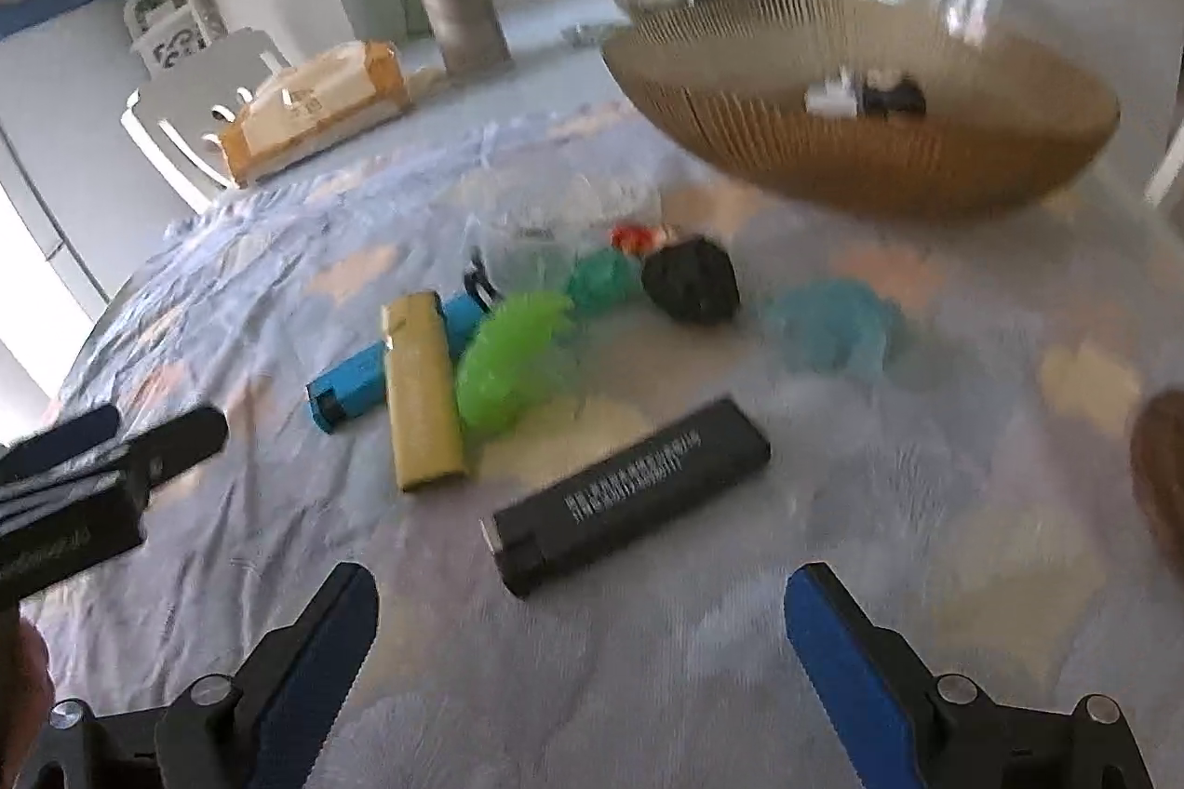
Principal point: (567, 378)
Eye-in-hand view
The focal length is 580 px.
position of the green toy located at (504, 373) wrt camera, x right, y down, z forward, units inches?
[-0.8, -0.5, 6.9]

